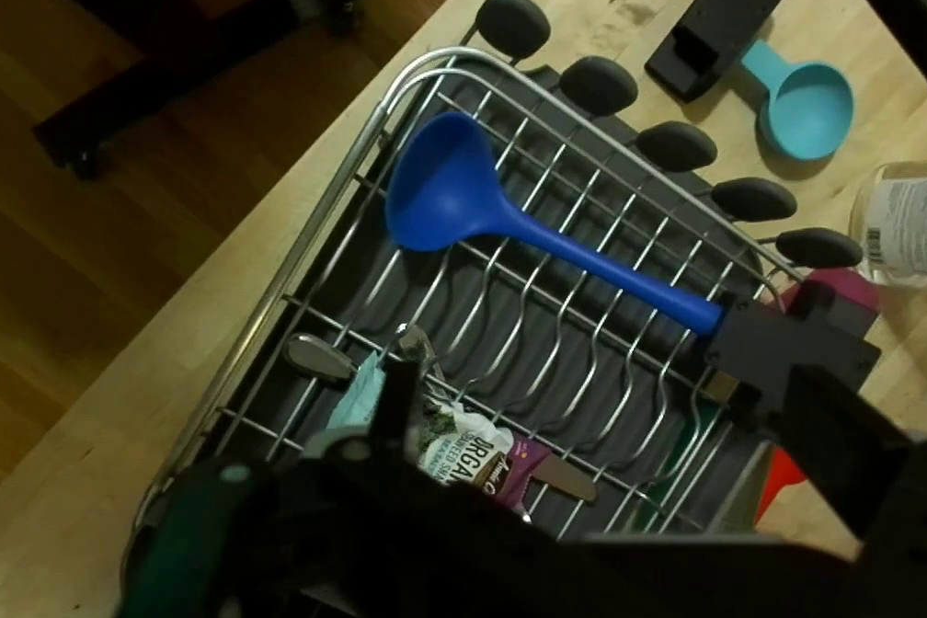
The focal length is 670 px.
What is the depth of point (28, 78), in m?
1.336
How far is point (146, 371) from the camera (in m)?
0.486
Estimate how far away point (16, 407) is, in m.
1.420
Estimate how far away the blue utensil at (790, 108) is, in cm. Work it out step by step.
Real size ≈ 6.9 cm
Opposite edges: (777, 148), (807, 62)
Apparent size = √((807 - 777)² + (148 - 62)²) = 91 px
Distance from the camera = focal length · real size / apparent size = 670 · 6.9 / 91 = 50.8 cm
